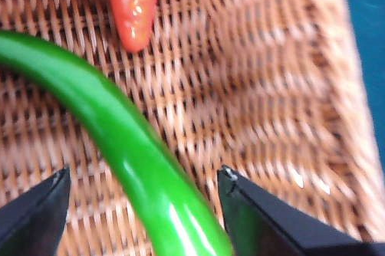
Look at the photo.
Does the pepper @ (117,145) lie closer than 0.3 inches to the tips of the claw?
No

